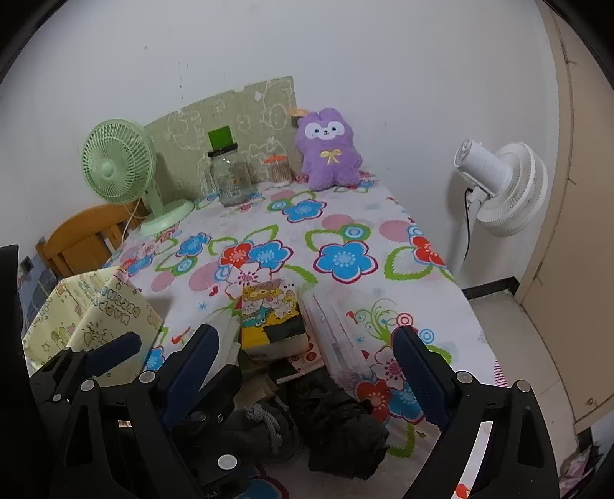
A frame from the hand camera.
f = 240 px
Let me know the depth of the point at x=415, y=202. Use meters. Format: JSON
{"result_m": 0.681}
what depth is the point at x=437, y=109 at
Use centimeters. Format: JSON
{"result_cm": 49.3}
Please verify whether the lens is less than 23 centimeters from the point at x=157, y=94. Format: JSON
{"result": false}
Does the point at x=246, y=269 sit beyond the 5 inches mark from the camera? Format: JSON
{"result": true}
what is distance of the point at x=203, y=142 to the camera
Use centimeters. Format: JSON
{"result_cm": 55.8}
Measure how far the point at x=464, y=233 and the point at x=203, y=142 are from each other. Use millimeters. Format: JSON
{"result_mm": 808}
